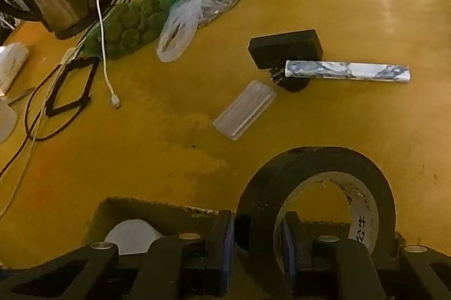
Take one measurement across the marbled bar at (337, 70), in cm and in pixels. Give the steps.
True span ≈ 12.1 cm
Opposite edges: (283, 68), (409, 74)
Apparent span = √((409 - 283)² + (74 - 68)²) = 126 px
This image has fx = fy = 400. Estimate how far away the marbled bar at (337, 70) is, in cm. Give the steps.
Depth = focal length · true span / apparent span = 400 · 12.1 / 126 = 38.4 cm
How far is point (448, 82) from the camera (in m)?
0.345
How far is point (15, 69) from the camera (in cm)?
72.8
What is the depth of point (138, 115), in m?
0.486
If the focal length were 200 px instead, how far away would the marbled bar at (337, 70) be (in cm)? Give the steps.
Depth = focal length · true span / apparent span = 200 · 12.1 / 126 = 19.2 cm
